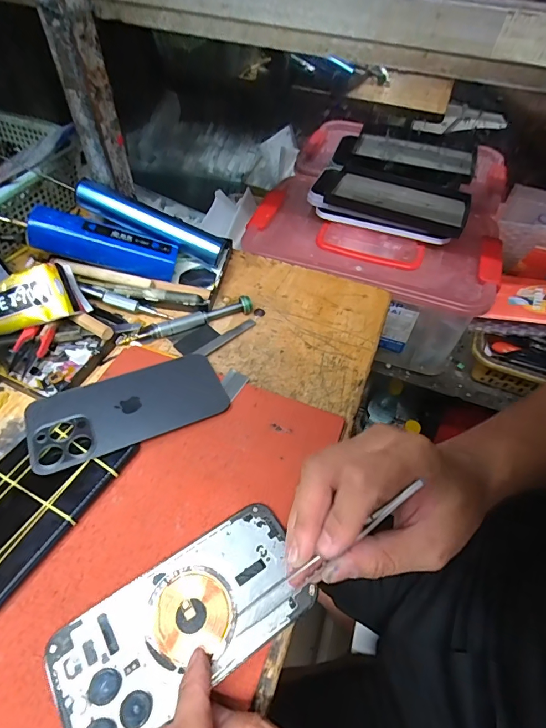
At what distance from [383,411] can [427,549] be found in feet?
2.320

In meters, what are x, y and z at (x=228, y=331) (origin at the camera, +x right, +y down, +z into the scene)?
(-0.043, -0.032, 0.390)

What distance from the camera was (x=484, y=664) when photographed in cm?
34.1

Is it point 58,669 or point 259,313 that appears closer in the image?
point 58,669

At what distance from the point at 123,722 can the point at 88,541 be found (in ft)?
0.324

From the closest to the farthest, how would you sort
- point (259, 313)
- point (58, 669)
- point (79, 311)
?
point (58, 669), point (79, 311), point (259, 313)

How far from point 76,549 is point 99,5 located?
0.403 meters

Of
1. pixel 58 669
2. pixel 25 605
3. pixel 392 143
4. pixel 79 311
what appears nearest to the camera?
pixel 58 669

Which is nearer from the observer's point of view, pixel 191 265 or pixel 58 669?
pixel 58 669

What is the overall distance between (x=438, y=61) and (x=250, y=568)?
35.2 centimetres

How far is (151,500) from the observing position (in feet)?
0.930

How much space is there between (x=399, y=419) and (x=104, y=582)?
0.838 meters

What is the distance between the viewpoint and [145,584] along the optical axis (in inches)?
9.70

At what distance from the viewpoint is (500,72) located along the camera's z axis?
0.879 feet

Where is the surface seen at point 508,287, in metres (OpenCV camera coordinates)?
(0.316, -0.103, 0.548)

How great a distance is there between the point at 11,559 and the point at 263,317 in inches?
10.56

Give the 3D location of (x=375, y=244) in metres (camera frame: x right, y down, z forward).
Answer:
(0.130, -0.152, 0.516)

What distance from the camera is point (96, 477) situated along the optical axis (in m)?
0.282

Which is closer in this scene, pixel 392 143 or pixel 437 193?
pixel 437 193

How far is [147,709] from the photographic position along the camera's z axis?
210mm

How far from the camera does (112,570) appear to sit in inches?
10.07

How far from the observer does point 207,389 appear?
336mm

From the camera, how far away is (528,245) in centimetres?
53.1
